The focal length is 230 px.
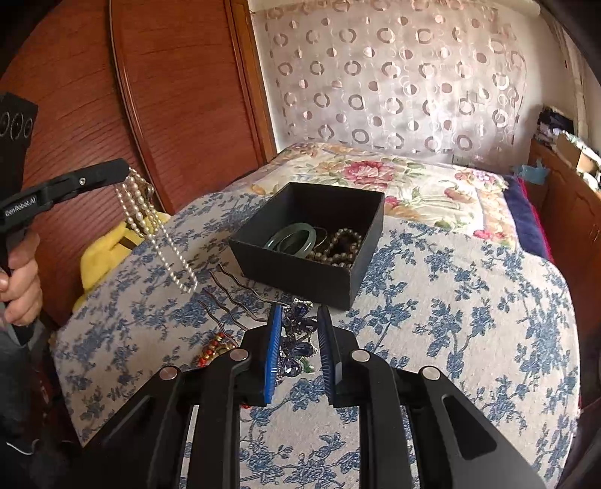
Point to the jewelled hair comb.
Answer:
[297,339]

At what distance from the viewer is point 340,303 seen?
0.202 m

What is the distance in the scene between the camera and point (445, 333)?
0.549 ft

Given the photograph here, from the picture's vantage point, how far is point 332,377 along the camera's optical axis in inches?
2.87

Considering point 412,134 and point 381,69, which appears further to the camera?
point 412,134

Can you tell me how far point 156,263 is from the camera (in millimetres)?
315

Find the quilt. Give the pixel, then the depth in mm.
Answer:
(470, 293), 188 mm

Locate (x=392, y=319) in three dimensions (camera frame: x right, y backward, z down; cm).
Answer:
(8.4, -19.1, 5.9)

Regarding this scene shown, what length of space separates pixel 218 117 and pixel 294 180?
0.530 m

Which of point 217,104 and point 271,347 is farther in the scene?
point 217,104

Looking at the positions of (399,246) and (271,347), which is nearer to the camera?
(271,347)

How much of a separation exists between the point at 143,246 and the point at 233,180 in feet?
3.082

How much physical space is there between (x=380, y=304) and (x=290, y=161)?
3.747 ft

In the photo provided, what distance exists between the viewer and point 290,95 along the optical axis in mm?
1838

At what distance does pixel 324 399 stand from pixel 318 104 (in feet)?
7.285

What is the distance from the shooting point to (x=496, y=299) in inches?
6.84

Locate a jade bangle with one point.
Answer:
(289, 238)

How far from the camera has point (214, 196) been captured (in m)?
0.452

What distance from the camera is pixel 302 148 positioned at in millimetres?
1343

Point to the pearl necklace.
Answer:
(150, 226)

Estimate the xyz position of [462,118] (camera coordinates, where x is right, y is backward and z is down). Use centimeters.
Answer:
(130.8, -127.0, -108.2)
